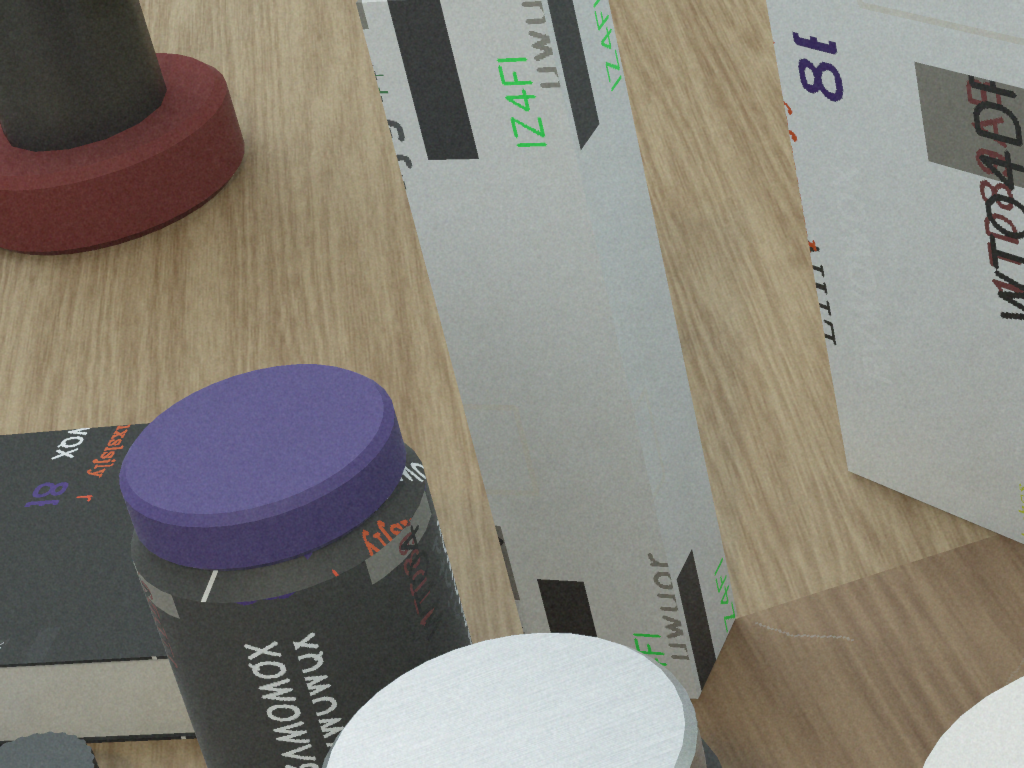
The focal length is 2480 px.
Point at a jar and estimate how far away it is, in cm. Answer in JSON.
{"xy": [287, 558], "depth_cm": 52.7}
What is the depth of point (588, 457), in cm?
61.2
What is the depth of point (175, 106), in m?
0.97
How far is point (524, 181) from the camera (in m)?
0.57
